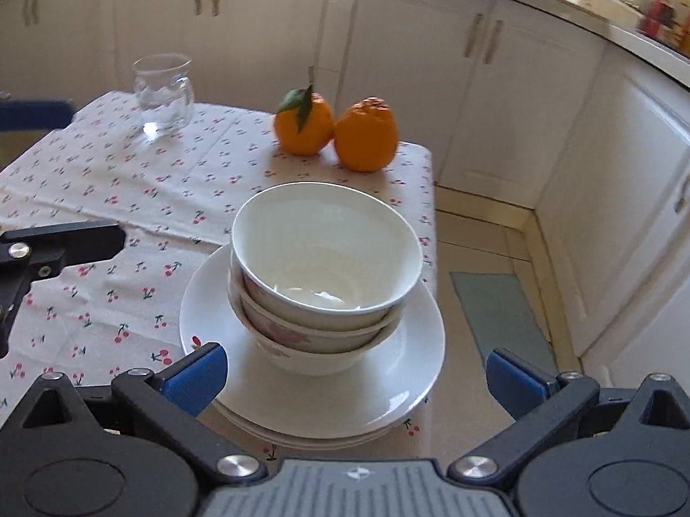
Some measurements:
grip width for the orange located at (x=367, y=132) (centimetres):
7.9
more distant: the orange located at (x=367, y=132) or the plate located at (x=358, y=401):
orange
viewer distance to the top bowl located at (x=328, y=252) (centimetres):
26.2
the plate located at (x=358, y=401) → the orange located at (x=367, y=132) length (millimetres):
316
